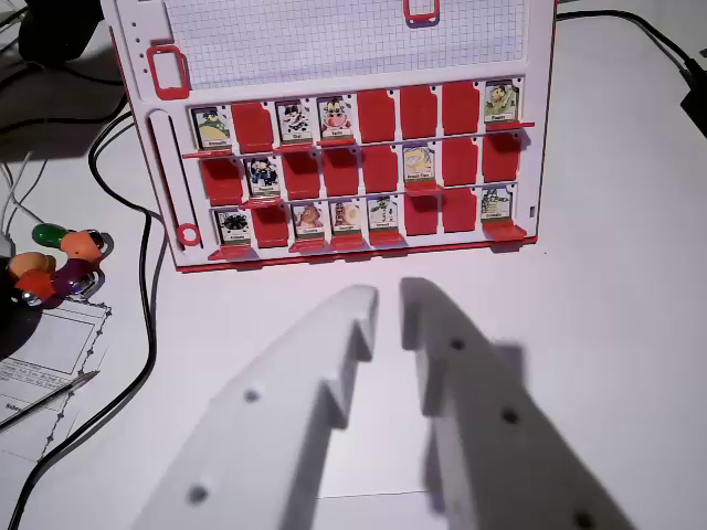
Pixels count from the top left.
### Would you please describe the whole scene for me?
A pair of pale gripper jaws reaches over a white table towards a board with rows of red flaps, some of which are lowered to show small picture cards. On the left there are black cables, a cluster of colourful rounded objects, a printed sheet of paper and a pen. Another dark cable runs along the upper right.

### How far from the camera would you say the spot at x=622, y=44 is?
Maybe 42.6 centimeters.

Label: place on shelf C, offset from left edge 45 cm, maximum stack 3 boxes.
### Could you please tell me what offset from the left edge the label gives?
The label gives an offset of 45 cm from the left edge.

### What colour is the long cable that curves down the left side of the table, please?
The long cable is black.

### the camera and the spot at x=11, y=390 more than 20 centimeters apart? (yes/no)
Yes

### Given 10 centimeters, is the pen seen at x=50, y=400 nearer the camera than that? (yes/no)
No

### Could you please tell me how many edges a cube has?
Twelve edges

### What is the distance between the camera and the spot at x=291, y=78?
The depth is 27.8 centimeters.

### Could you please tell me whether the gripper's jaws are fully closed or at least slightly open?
Slightly open

